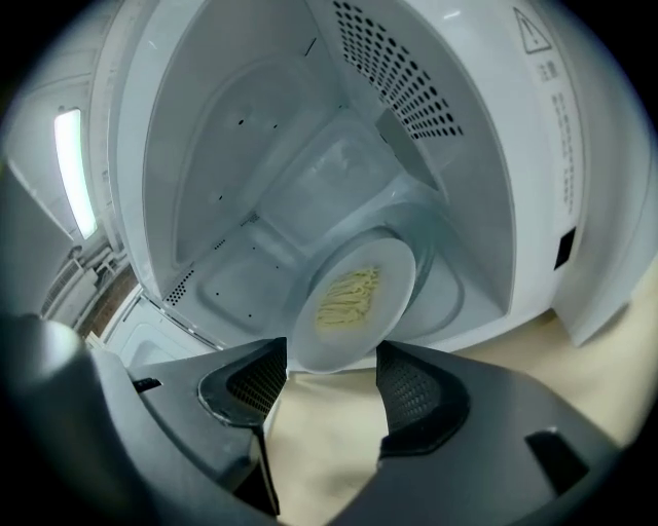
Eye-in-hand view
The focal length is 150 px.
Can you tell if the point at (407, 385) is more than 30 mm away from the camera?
Yes

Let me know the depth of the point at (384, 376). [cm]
8.3 cm

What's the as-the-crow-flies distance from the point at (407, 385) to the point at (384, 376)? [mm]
24 mm

